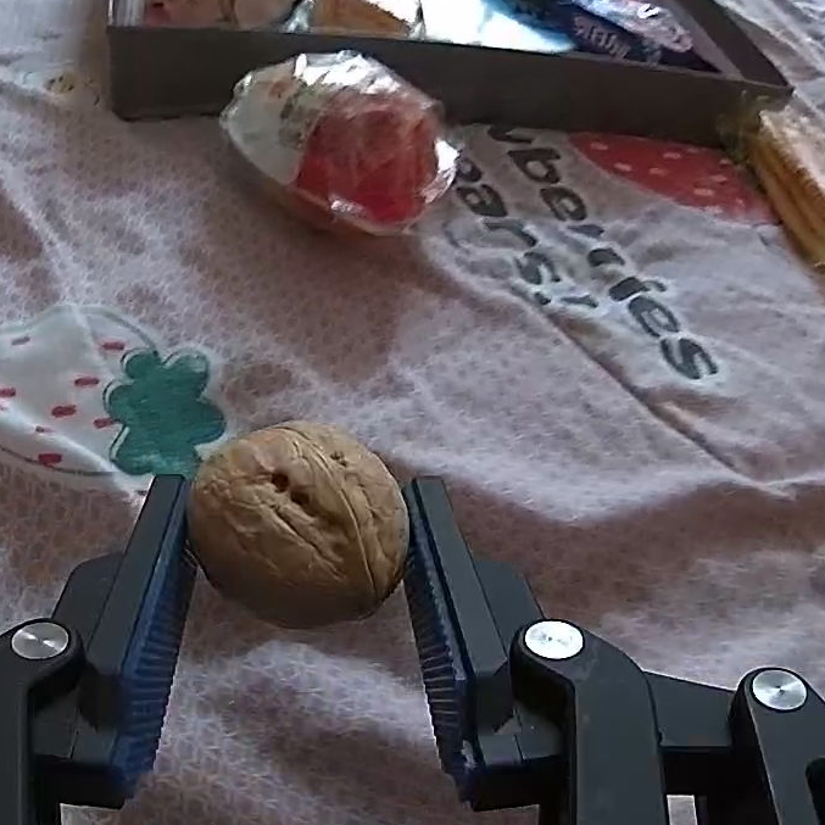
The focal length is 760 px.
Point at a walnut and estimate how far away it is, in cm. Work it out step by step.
Position in the image: (300, 525)
Opposite edges: (192, 547), (403, 504)
Apparent size = sqrt((403 - 192)^2 + (547 - 504)^2) = 215 px
True size: about 3.1 cm
Distance from the camera = focal length * true size / apparent size = 760 * 3.1 / 215 = 11.0 cm
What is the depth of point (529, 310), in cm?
21.3
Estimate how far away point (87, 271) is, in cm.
20.1
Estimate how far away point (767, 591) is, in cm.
14.8
